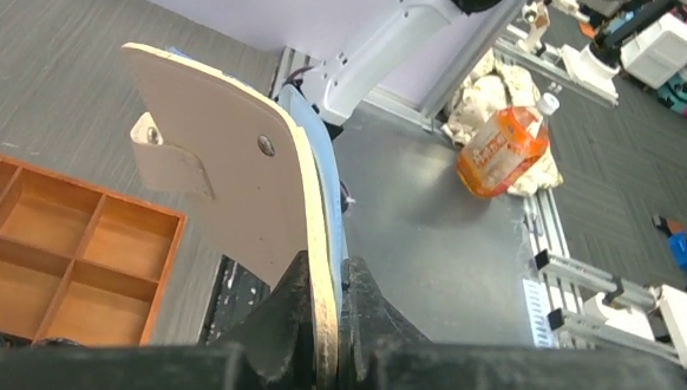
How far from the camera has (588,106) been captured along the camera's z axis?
3.681 meters

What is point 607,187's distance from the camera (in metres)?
3.040

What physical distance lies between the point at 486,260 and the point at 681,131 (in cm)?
433.9

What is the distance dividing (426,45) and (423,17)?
38.1cm

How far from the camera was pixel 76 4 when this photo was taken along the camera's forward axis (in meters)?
0.755

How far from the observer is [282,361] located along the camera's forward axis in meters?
0.072

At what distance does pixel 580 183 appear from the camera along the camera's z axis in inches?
114.91

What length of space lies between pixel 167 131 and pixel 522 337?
2.260 ft

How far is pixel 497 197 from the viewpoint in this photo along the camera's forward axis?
93.5 centimetres

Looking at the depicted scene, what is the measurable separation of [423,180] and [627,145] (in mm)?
3268

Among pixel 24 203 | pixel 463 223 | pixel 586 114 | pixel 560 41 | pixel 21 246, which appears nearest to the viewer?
pixel 21 246

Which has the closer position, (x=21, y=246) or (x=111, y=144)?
(x=21, y=246)

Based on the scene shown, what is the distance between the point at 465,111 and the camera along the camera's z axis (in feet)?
3.146

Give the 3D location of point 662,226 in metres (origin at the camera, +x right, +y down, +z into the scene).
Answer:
(1.900, 0.187, 3.048)

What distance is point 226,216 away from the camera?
19.0 cm

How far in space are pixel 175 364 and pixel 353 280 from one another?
0.086 metres

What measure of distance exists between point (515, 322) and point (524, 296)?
0.204 feet

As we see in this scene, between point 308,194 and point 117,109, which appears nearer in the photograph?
point 308,194

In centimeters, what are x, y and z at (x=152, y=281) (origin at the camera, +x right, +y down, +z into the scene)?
(-18.8, 8.6, 49.8)

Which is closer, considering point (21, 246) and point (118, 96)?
point (21, 246)

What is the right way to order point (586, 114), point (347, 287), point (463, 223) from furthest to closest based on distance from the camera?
1. point (586, 114)
2. point (463, 223)
3. point (347, 287)

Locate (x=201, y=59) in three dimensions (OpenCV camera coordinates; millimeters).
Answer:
(-225, -214, 804)

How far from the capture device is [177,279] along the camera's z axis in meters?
0.563
